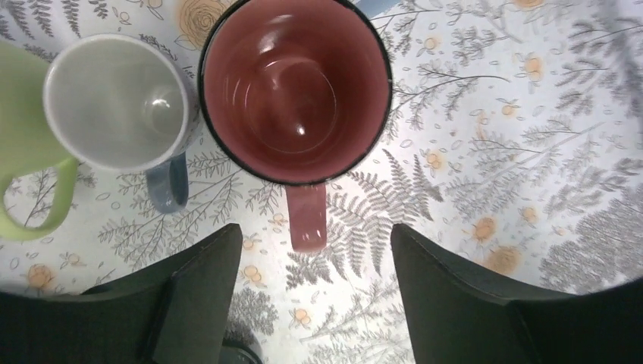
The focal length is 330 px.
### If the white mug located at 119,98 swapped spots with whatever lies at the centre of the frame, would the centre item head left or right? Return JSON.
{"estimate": "left"}

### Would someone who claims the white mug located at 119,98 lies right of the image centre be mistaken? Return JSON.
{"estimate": "yes"}

